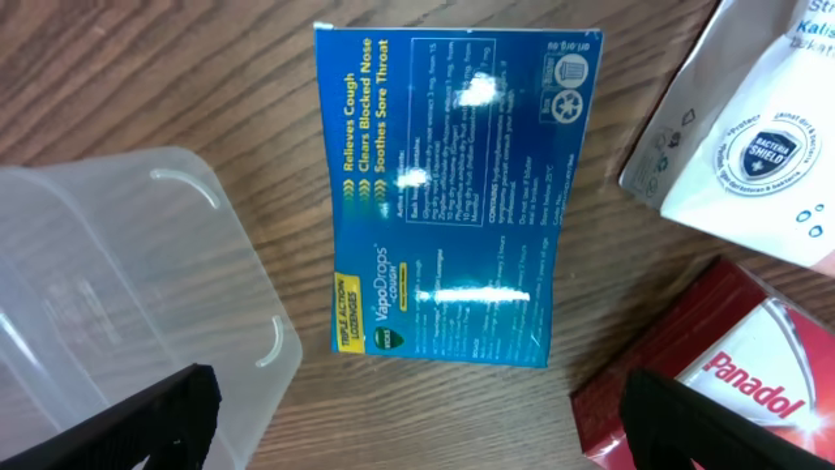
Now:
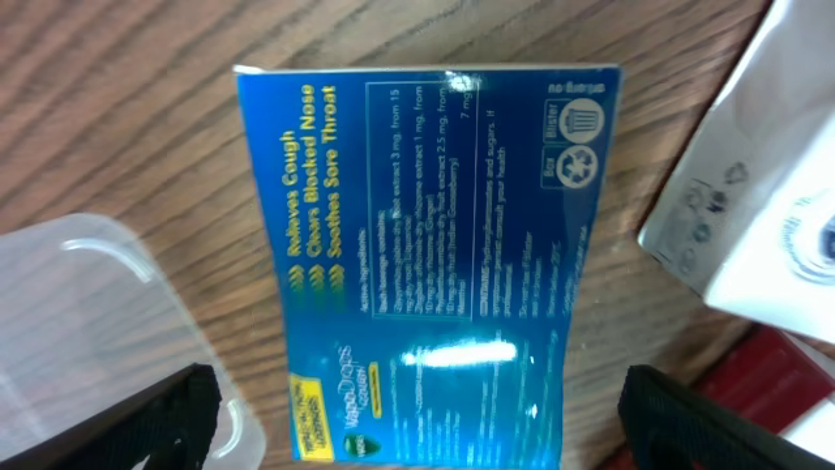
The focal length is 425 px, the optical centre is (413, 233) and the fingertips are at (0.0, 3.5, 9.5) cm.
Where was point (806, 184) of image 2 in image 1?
[734, 118]
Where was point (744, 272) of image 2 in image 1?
[689, 188]
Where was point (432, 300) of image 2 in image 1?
[453, 209]
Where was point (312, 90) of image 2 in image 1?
[371, 42]
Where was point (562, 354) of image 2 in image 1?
[553, 260]
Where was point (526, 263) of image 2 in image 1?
[526, 180]
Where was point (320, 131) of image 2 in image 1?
[374, 74]
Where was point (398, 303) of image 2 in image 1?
[426, 211]
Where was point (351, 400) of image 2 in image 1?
[382, 296]
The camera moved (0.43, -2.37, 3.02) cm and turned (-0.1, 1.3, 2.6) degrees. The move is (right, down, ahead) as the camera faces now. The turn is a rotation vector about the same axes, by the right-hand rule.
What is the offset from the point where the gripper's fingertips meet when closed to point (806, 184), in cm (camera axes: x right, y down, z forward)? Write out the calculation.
Match in image 1: (734, 118)
Lens distortion: small
Without the rotation = (734, 118) rotated by (0.1, -1.3, -2.6) degrees = (714, 105)
Parallax in x = 714 − 806 = -92 px
Pixels from centre = 714 − 413 = 301 px
Depth = (focal length × move right − pixels from centre × move ahead) ÷ parallax = (425 × 0.43 − 301 × 3.02) ÷ (-92) = (182.75 − 909.02) ÷ (-92) = -726.27 ÷ (-92) = 7.9 cm
Right of the camera = (x − centre x) × depth ÷ focal length = (806 − 413) × 7.9 ÷ 425 = 7.3 cm
Down from the camera = (y − centre y) × depth ÷ focal length = (184 − 233) × 7.9 ÷ 425 = -0.9 cm
Offset = (right, down, depth) − fingertips = (7.3, -0.9, 7.9) − (0.0, 3.5, 9.5) = (7.3, -4.4, -1.6) cm
Between the fingers? no
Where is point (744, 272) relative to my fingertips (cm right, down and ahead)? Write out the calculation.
Match in image 1: (689, 188)
Lens distortion: small
Without the rotation = (689, 188) rotated by (0.1, -1.3, -2.6) degrees = (673, 176)
Parallax in y = 176 − 272 = -96 px
Pixels from centre = 176 − 233 = -57 px
Depth = (focal length × move down − pixels from centre × move ahead) ÷ parallax = (425 × (-2.37) − (-57) × 3.02) ÷ (-96) = (-1007.25 − (-172.14)) ÷ (-96) = -835.11 ÷ (-96) = 8.7 cm
Right of the camera = (x − centre x) × depth ÷ focal length = (744 − 413) × 8.7 ÷ 425 = 6.8 cm
Down from the camera = (y − centre y) × depth ÷ focal length = (272 − 233) × 8.7 ÷ 425 = 0.8 cm
Offset = (right, down, depth) − fingertips = (6.8, 0.8, 8.7) − (0.0, 3.5, 9.5) = (6.8, -2.7, -0.8) cm
Between the fingers? no
